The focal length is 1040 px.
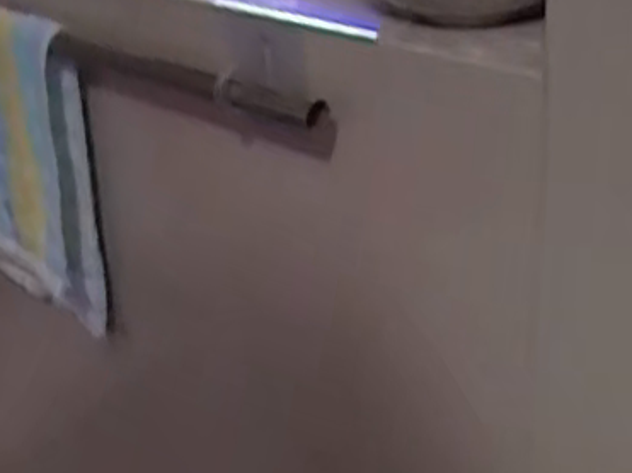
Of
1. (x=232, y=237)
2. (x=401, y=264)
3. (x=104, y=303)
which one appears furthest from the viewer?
(x=104, y=303)

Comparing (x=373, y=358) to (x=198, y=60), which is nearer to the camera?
(x=198, y=60)

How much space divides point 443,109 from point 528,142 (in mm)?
52

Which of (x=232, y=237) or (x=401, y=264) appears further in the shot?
(x=232, y=237)

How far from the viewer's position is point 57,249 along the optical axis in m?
0.778

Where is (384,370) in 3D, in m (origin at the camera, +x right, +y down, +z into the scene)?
(0.048, 0.095, 0.742)

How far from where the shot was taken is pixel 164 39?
649 mm

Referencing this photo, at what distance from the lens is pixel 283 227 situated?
2.265ft

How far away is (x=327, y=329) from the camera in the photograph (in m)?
0.761

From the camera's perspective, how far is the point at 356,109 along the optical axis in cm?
69.9

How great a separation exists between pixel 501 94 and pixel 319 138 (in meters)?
0.101

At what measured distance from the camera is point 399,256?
62.2 centimetres

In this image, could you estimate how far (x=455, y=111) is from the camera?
60.0 centimetres

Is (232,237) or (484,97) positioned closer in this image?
(484,97)

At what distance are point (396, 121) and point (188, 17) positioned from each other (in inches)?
5.78

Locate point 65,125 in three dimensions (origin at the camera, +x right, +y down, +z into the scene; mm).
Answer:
(-182, -81, 742)

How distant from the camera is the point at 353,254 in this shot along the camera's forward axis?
0.662 meters

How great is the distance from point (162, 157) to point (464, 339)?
0.802ft

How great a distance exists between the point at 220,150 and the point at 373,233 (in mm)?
121

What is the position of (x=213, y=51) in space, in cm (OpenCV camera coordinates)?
(-5.9, -10.8, 59.9)

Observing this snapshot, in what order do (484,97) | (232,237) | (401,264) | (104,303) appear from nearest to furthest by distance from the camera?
(484,97), (401,264), (232,237), (104,303)

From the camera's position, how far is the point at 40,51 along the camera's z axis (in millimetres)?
700

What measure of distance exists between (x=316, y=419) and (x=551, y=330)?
31.0 cm
